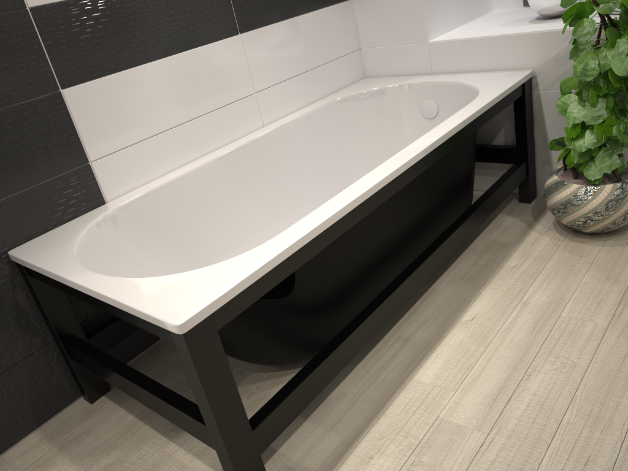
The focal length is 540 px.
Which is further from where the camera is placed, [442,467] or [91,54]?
[91,54]

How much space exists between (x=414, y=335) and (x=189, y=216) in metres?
1.04

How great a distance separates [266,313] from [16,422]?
3.54 feet

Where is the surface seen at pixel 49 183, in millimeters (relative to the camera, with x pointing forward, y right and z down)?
(1958, -951, -125)

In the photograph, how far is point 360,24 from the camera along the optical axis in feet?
10.3

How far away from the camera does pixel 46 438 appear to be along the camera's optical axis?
1.98m

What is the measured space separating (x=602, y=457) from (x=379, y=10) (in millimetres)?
2410

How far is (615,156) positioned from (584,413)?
114 cm

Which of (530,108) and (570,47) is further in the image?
(530,108)

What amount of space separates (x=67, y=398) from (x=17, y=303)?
447 mm

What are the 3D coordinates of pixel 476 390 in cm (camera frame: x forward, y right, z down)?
(176, 53, 56)

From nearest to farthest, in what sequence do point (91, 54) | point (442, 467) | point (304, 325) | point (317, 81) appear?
point (442, 467), point (304, 325), point (91, 54), point (317, 81)

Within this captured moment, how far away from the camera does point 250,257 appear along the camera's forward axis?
1.45 m

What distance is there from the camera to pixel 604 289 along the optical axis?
2.09 meters

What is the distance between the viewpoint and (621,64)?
207cm

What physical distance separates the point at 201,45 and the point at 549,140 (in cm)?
175

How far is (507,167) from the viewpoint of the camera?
2.95 m

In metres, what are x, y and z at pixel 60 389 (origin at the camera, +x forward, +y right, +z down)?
(2.08, -0.97, 0.66)

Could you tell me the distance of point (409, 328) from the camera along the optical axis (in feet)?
6.95

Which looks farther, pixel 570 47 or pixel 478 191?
pixel 478 191

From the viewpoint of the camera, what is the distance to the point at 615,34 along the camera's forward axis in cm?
211

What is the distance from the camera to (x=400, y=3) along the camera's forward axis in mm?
2921

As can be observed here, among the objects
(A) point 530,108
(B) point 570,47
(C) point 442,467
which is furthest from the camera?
(A) point 530,108
